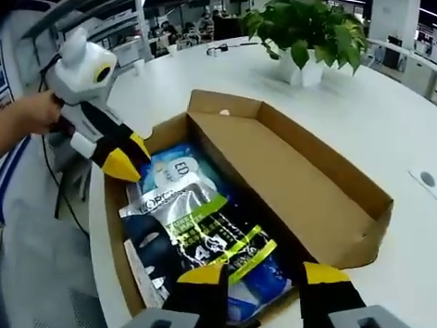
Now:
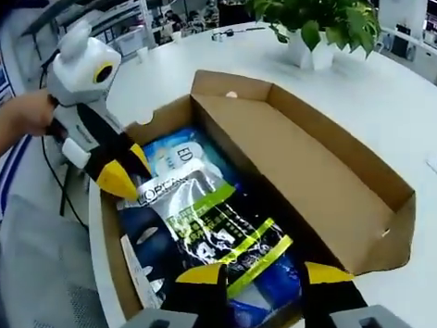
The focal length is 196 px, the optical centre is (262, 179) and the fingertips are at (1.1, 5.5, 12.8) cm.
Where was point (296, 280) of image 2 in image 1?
[282, 280]
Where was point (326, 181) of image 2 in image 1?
[308, 193]
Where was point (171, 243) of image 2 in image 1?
[171, 246]
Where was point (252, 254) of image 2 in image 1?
[241, 256]
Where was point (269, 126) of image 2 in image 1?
[259, 143]
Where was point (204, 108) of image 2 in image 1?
[199, 126]
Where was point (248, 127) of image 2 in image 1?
[239, 144]
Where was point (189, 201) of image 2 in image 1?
[186, 210]
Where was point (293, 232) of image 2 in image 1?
[277, 237]
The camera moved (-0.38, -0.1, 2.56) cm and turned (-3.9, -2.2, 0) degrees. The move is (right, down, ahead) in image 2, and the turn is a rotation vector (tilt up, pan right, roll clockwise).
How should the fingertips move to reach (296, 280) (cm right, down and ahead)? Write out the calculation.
In image 1: (282, 280)
Lens distortion: noticeable, but triangulation still works here
Without the rotation = (282, 280) rotated by (3.9, 2.2, 0) degrees = (289, 264)
Parallax in y = 264 - 280 = -16 px
Pixels from centre = 264 - 179 = 85 px
Depth = (focal length * move down - pixels from centre * move ahead) / parallax = (196 * (-0.1) - 85 * 2.56) / (-16) = (-19.6 - 217.6) / (-16) = -237.2 / (-16) = 14.8 cm
Right of the camera: about 2.9 cm
Down from the camera: about 8.5 cm
Offset = (right, down, depth) - fingertips = (2.9, 8.5, 14.8) - (1.1, 5.5, 12.8) = (1.8, 3.0, 2.0) cm
Is that point where the fingertips would close? no
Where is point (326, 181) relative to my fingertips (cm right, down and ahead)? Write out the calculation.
In image 1: (308, 193)
Lens distortion: too large to triangulate
Estimated depth: about 19.4 cm
Right of the camera: about 6.5 cm
Down from the camera: about 0.2 cm
Offset = (right, down, depth) - fingertips = (6.5, 0.2, 19.4) - (1.1, 5.5, 12.8) = (5.4, -5.3, 6.6) cm
Is that point where the fingertips would close? no
